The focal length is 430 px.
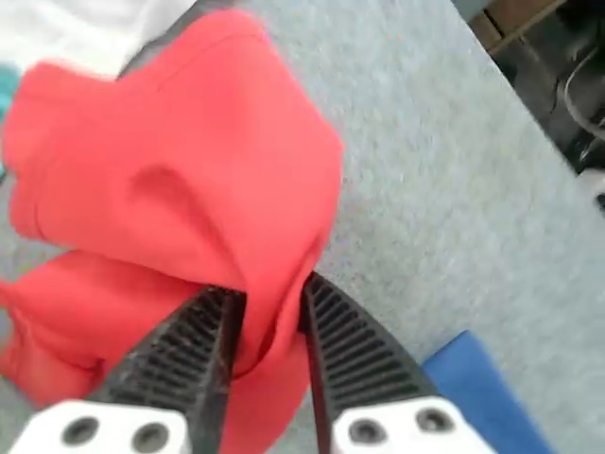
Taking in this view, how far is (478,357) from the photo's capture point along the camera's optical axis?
1.106ft

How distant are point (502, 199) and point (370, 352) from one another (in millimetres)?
334

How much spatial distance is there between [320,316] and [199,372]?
35 millimetres

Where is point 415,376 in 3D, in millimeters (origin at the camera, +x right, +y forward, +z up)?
(25, 90, -32)

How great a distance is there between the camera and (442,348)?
33.9cm

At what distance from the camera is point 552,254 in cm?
38.7

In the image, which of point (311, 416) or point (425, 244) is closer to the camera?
point (311, 416)

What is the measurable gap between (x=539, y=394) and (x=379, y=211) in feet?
0.67

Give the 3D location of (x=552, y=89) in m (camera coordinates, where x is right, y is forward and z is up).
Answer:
(0.819, 1.383, 0.426)

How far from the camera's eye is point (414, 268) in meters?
0.35

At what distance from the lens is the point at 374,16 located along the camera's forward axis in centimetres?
38.0

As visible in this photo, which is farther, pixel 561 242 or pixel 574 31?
pixel 574 31

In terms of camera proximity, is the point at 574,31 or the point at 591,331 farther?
the point at 574,31

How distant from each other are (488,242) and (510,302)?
0.176ft

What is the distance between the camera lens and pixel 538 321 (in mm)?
372

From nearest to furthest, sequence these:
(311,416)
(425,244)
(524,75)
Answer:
(311,416) < (425,244) < (524,75)

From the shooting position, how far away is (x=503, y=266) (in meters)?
0.37

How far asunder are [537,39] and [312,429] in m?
1.52

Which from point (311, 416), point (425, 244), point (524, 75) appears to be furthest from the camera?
point (524, 75)

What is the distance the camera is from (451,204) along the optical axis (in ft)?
1.21

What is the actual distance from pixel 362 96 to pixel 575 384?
308 mm

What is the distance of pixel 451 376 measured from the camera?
1.065 ft

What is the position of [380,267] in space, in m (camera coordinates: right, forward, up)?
(0.066, 0.343, -0.036)
